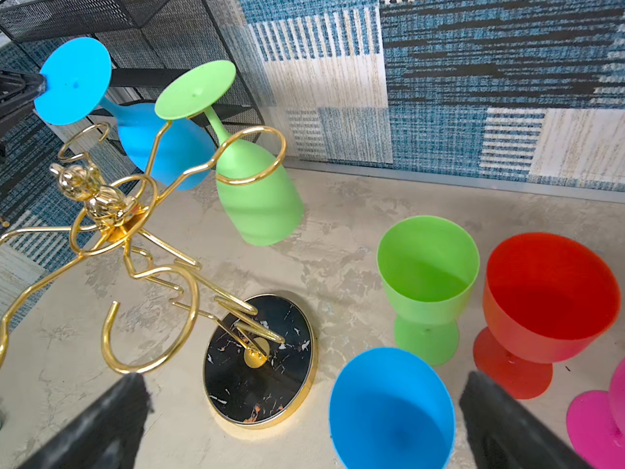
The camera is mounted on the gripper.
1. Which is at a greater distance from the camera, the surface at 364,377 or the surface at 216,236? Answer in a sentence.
Of the surface at 364,377 and the surface at 216,236, the one with the larger depth is the surface at 216,236.
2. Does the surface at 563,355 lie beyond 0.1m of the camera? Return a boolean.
True
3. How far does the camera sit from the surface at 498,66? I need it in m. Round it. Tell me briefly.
The scene depth at the surface at 498,66 is 0.41m.
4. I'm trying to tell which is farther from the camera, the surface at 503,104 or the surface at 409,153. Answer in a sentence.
Between the surface at 503,104 and the surface at 409,153, the greater distance from the camera belongs to the surface at 409,153.
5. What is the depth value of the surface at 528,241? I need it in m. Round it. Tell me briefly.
The surface at 528,241 appears at a camera distance of 0.28m.
